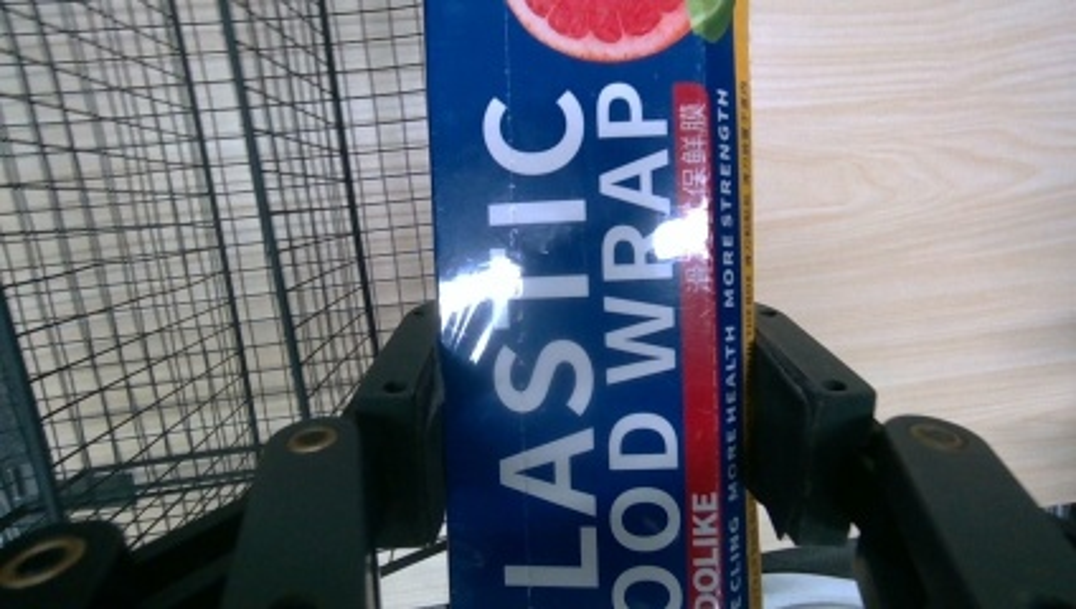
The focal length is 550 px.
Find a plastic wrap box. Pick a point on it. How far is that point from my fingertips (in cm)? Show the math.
Where the fingertips would meet: pixel (585, 341), depth ~ 11.4 cm
Plastic wrap box: pixel (597, 315), depth ~ 8.4 cm
Ahead = object depth - fingertip depth = 8.4 - 11.4 = -3.0 cm
Right of the fingertips ~ -0.1 cm
Down from the fingertips ~ -0.6 cm
Distance = sqrt(ahead**2 + right**2 + down**2) = sqrt((-3.0)**2 + (-0.1)**2 + (-0.6)**2) = 3.1 cm
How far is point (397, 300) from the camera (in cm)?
31.9
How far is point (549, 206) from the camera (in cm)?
8.4
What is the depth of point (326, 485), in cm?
6.1
